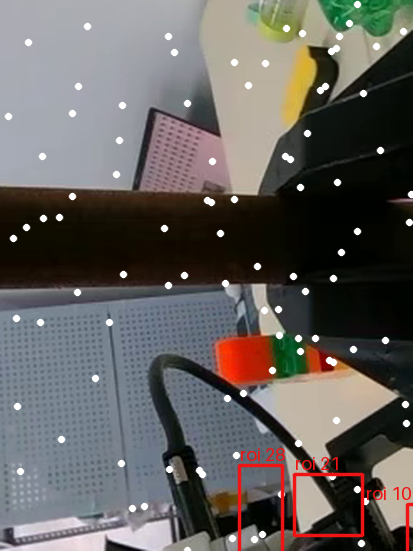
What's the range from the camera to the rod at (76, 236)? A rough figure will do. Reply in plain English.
The camera is 79 mm from the rod at (76, 236).
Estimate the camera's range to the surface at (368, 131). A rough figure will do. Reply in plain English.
69 mm from the camera.
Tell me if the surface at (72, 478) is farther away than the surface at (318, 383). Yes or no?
Yes
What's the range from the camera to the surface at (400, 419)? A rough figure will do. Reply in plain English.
Depth: 199 mm.
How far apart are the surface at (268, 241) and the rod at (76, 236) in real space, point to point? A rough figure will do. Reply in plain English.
My estimate is 24 mm.
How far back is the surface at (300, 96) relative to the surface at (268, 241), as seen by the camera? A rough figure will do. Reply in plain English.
Depth difference is 417 mm.
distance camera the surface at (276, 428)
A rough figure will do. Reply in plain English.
256 mm or so.
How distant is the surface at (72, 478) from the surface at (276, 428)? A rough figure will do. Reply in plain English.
That's roughly 1037 mm.
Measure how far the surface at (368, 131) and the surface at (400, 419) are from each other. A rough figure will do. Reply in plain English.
Straight line: 149 mm.
